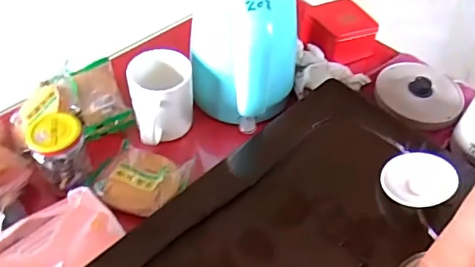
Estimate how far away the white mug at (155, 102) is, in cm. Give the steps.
Edges: (157, 49), (157, 145)
Physical size ≈ 13.1 cm
Size in the image = 145 − 49 = 96 px
Focal length ≈ 490 px
Distance = focal length × physical size ÷ size in the image = 490 × 13.1 ÷ 96 = 66.9 cm
